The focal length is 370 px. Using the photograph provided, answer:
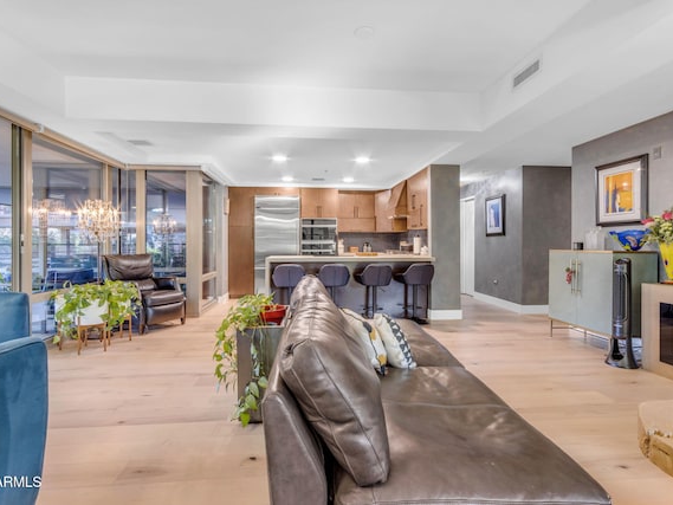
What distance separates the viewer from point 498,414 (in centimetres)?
150

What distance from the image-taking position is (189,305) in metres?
5.69

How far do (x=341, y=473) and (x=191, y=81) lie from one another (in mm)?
3535

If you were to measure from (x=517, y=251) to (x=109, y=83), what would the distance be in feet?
19.5

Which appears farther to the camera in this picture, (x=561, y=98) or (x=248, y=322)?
(x=561, y=98)

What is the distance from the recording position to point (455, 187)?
219 inches

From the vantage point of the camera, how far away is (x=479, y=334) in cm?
465

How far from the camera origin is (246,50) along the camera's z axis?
2891mm

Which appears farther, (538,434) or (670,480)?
(670,480)

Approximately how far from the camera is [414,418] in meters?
1.46

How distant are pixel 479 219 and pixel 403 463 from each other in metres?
6.80

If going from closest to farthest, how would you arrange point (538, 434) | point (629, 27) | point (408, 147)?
point (538, 434)
point (629, 27)
point (408, 147)

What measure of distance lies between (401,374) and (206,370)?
82.2 inches

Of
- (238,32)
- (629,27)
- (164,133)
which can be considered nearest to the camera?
(629,27)

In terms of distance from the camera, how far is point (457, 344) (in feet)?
13.7

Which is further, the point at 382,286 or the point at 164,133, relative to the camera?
the point at 382,286

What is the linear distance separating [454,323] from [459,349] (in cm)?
130

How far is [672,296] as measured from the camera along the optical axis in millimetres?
3106

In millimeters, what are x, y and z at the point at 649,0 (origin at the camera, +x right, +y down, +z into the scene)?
(1690, -1358, 1983)

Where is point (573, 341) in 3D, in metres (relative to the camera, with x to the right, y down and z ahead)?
(2.78, 1.04, 4.31)

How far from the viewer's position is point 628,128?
3.95 m

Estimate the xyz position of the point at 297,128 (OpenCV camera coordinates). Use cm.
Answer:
(-39, -124, 365)

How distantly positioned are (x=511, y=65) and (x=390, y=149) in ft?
6.69
